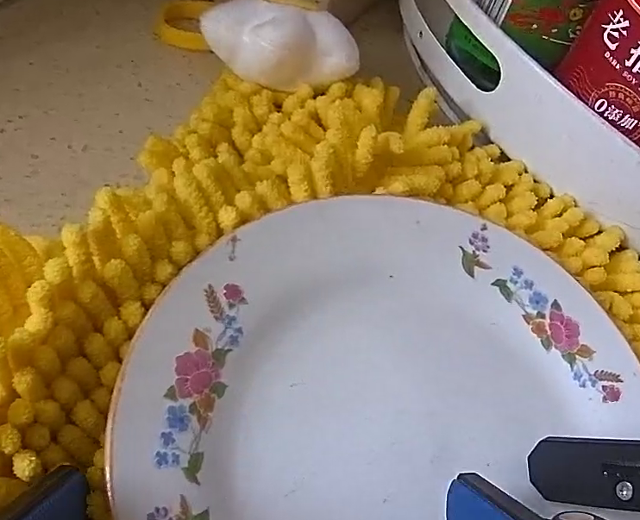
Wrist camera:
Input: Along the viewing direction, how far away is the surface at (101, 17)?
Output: 0.285 metres
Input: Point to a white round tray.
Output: (577, 181)
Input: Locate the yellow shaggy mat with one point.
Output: (16, 336)
